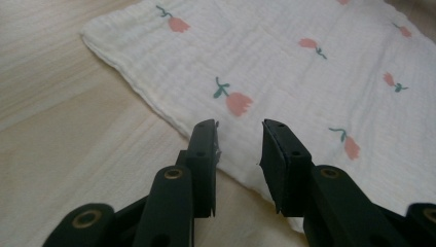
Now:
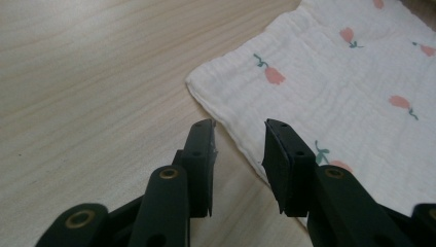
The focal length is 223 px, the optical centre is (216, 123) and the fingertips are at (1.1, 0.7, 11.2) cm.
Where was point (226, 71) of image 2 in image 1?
[124, 21]
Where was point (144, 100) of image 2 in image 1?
[30, 49]
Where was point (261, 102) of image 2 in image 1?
[161, 48]
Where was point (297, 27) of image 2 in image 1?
out of view
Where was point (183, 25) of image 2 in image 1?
out of view
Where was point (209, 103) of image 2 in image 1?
[102, 50]
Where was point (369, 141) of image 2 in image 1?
[272, 77]
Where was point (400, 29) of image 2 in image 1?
out of view
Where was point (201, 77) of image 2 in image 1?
[93, 27]
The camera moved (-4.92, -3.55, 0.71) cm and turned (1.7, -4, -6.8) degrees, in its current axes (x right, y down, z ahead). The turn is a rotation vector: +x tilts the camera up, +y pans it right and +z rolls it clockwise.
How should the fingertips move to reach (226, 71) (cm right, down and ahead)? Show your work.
Match in image 1: (124, 21)
Lens distortion: small
Without the rotation = (124, 21) rotated by (-1.7, 4, 6.8) degrees = (155, 22)
Parallax in x = 155 - 226 = -71 px
Pixels from centre = 155 - 216 = -61 px
Depth = (focal length × move right - pixels from centre × move ahead) / parallax = (223 × (-4.92) - (-61) × 0.71) / (-71) = (-1097.16 - (-43.31)) / (-71) = -1053.85 / (-71) = 14.8 cm
Right of the camera = (x - centre x) × depth / focal length = (226 - 216) × 14.8 / 223 = 0.7 cm
Down from the camera = (y - centre y) × depth / focal length = (71 - 123) × 14.8 / 223 = -3.5 cm
Offset = (right, down, depth) - fingertips = (0.7, -3.5, 14.8) - (1.1, 0.7, 11.2) = (-0.4, -4.2, 3.6) cm
Would closing now pinch that exact spot? no
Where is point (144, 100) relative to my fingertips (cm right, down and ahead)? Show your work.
Match in image 1: (30, 49)
Lens distortion: small
Without the rotation = (30, 49) rotated by (-1.7, 4, 6.8) degrees = (66, 41)
Parallax in x = 66 - 144 = -78 px
Pixels from centre = 66 - 216 = -150 px
Depth = (focal length × move right - pixels from centre × move ahead) / parallax = (223 × (-4.92) - (-150) × 0.71) / (-78) = (-1097.16 - (-106.5)) / (-78) = -990.66 / (-78) = 12.7 cm
Right of the camera = (x - centre x) × depth / focal length = (144 - 216) × 12.7 / 223 = -4.1 cm
Down from the camera = (y - centre y) × depth / focal length = (100 - 123) × 12.7 / 223 = -1.3 cm
Offset = (right, down, depth) - fingertips = (-4.1, -1.3, 12.7) - (1.1, 0.7, 11.2) = (-5.2, -2.0, 1.5) cm
Would closing now pinch that exact spot? no
